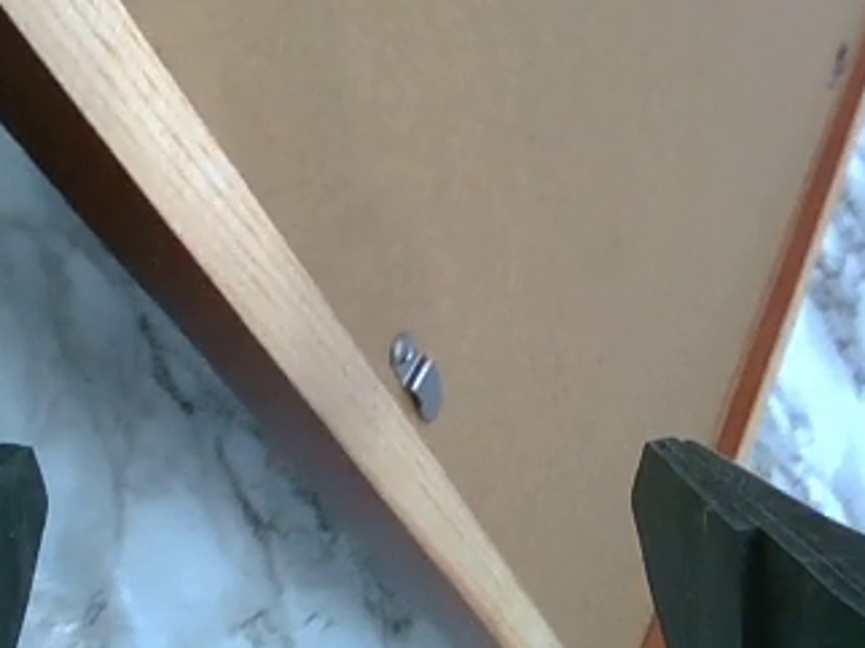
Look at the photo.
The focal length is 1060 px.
Input: Robot, how far forward along the gripper's pointing direction is the brown backing board at column 441, row 28 from your fingertips (centimetres)?
Output: about 9.7 centimetres
Input: How far to the side of the end effector does the brown backing board at column 441, row 28 lie (centimetres)?
Output: 1.9 centimetres right
